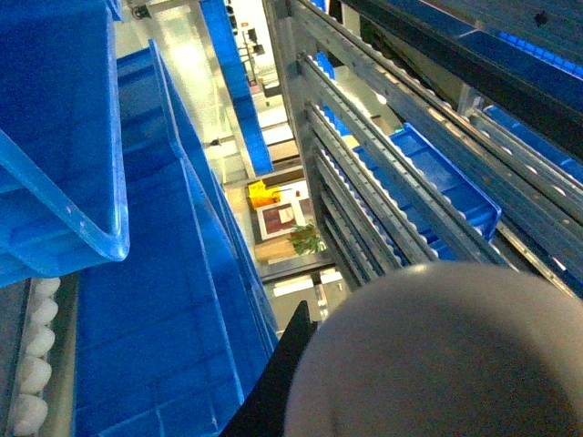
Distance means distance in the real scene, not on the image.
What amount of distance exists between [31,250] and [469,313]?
6.51 inches

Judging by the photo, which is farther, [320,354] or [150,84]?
[150,84]

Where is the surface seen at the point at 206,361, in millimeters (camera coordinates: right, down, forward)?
(-91, 133, 354)

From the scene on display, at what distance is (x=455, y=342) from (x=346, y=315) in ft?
0.076

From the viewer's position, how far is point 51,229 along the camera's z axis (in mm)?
142

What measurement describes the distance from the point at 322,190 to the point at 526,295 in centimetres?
113.5

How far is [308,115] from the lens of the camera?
97.2cm

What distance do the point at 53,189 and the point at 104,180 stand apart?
2.73 inches

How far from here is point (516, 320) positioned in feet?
0.214

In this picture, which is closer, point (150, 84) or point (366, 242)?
point (150, 84)

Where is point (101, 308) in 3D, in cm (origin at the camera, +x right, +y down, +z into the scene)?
(-22.3, 9.3, 40.7)

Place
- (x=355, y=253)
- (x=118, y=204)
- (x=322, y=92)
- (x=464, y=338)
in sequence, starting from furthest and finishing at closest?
(x=355, y=253) → (x=322, y=92) → (x=118, y=204) → (x=464, y=338)

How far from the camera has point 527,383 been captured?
0.196 ft

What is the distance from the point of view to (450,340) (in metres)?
0.066

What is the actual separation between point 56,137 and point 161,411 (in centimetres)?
24.9

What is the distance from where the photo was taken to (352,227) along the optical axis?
1013mm

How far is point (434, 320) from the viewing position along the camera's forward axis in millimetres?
69

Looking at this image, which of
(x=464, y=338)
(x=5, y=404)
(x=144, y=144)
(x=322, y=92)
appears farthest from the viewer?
(x=322, y=92)

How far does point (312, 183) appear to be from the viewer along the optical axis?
120.8cm

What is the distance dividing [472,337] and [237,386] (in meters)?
0.312

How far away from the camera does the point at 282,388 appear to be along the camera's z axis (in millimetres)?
88

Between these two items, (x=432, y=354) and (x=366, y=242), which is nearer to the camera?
(x=432, y=354)

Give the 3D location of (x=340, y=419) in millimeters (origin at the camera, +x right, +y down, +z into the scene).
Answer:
(8, 37, 69)
